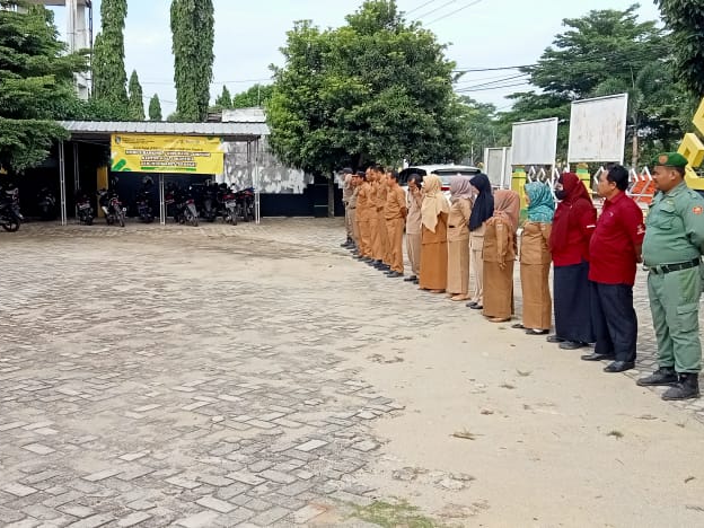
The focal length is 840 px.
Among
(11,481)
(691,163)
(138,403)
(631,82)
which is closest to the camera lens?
(11,481)

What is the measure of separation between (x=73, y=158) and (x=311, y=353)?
18.0m

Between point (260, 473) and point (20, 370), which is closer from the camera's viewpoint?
point (260, 473)

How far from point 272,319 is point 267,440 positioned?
384 centimetres

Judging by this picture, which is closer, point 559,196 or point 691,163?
point 559,196

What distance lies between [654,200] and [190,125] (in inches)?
668

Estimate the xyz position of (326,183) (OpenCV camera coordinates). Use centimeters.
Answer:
(-79, -248, 2582)

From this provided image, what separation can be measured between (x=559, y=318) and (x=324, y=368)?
2.31 meters

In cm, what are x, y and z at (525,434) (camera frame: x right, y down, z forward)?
(101, 101, 505)

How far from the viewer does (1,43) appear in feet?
54.4

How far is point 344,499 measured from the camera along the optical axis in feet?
13.1

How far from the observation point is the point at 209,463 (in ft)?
14.4

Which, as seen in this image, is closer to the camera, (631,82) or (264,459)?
(264,459)

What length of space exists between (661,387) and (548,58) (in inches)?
1299

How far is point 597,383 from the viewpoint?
634cm

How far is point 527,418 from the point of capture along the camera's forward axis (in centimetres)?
540

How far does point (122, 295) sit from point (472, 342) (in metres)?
4.50

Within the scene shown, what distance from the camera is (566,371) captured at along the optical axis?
6668mm

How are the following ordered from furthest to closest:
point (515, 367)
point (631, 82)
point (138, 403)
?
1. point (631, 82)
2. point (515, 367)
3. point (138, 403)

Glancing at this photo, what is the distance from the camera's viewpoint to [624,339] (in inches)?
263

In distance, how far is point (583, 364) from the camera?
691 centimetres

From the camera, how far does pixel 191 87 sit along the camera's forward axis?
35.2 metres

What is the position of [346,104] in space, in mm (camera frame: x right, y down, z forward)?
(-138, -3983, 21033)
